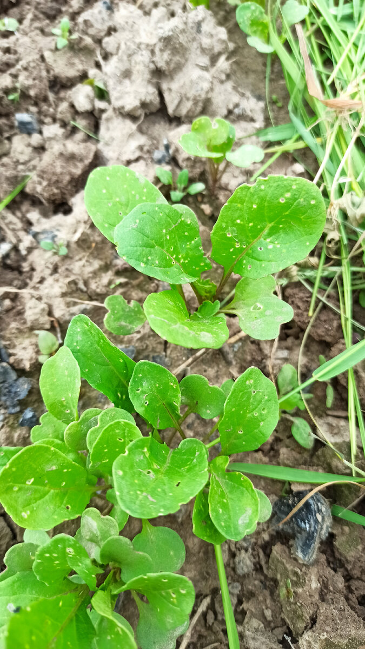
- the small seedling near (217, 146) grasp width: 46 millimetres
- the dark stone near (304, 522) real width: 27 millimetres
- closest between the green leaf near (268, 226) and the brown dry leaf near (313, 82): the green leaf
- range the green leaf near (268, 226) to the dark stone near (304, 522): 150 millimetres
- the green leaf near (268, 226) breadth: 59 millimetres
